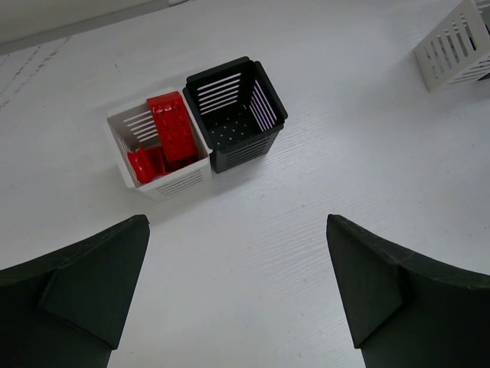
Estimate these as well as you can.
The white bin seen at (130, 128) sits 32.0cm from the camera.
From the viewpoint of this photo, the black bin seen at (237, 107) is 40.4cm away.
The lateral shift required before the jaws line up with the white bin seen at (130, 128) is 11.9cm to the left.
